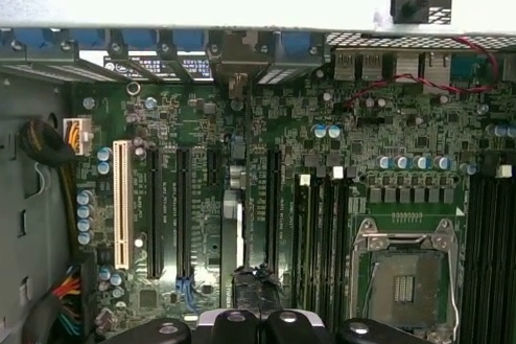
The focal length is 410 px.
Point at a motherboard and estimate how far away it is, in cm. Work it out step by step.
Pixel: (325, 180)
Endpoints: (79, 190), (468, 200)
Size in pixels = √((468 − 79)² + (200 − 190)²) = 389 px
Physical size ≈ 27.2 cm
Depth = focal length × physical size ÷ size in pixels = 410 × 27.2 ÷ 389 = 28.7 cm
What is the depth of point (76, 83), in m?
0.276
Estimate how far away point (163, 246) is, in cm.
28.7
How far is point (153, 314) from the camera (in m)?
0.291
